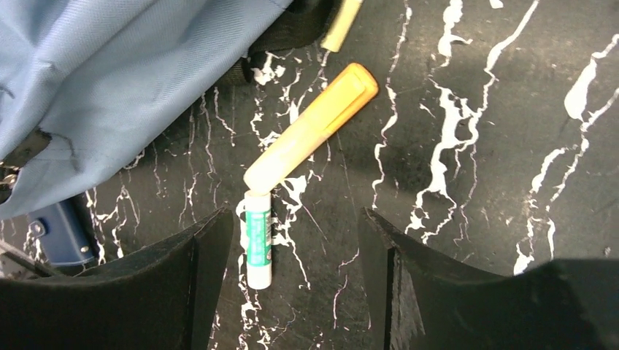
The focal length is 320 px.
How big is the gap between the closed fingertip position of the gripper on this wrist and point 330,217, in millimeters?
88

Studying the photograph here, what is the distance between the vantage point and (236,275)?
28.9 centimetres

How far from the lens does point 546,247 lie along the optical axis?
0.18 m

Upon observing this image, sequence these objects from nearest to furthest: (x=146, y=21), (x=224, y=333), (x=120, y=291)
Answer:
(x=120, y=291), (x=146, y=21), (x=224, y=333)

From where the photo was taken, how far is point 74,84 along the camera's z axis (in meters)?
0.17

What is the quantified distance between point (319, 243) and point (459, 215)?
0.10m

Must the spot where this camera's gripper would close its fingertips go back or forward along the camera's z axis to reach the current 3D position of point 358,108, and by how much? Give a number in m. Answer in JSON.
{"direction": "forward", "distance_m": 0.043}

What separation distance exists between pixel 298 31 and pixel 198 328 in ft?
0.56

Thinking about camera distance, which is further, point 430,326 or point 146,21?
point 146,21

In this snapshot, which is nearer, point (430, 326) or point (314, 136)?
point (430, 326)

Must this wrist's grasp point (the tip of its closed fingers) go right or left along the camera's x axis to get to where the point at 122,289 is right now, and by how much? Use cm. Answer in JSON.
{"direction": "left", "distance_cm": 2.9}

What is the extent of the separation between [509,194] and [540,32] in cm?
8.6

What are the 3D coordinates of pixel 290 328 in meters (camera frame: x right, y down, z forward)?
(-0.018, 0.134, 0.280)

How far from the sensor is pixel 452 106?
0.18 m

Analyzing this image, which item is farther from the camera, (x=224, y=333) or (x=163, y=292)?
(x=224, y=333)

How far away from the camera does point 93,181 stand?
0.24m

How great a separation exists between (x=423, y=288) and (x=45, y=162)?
0.788 feet

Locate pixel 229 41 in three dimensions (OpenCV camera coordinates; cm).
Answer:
(-4.6, -7.9, 18.1)

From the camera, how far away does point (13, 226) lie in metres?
0.44

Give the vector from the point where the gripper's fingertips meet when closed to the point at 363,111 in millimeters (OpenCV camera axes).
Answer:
(42, -60, 53)

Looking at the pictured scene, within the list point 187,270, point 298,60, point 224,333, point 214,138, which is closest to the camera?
point 187,270

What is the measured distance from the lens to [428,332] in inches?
2.53

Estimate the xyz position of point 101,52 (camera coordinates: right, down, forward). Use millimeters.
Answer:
(-105, -63, 158)

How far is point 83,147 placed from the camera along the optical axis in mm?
212

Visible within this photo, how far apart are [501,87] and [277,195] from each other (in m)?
0.16

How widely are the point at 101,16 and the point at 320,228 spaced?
17.9 centimetres

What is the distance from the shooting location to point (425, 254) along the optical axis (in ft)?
0.29
